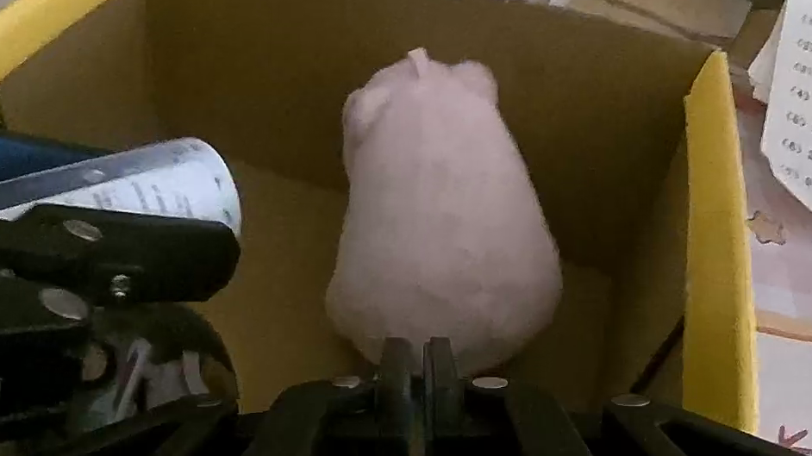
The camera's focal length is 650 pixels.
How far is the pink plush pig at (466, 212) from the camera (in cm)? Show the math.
Actual size ≈ 6.3 cm
Edges: (348, 203), (545, 219)
Size in pixels = √((545 − 348)² + (219 − 203)²) = 198 px
Depth = focal length × actual size / size in pixels = 650 × 6.3 / 198 = 20.7 cm
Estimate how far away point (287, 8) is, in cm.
23.8
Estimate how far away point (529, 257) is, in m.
0.197
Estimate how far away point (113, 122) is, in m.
0.264
